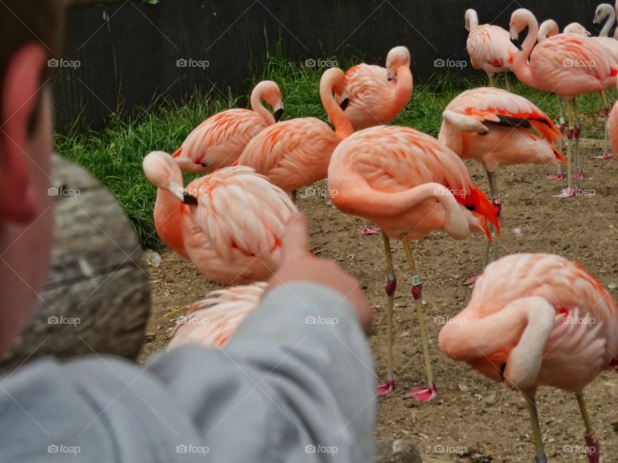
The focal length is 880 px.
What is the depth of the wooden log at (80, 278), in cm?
108.1
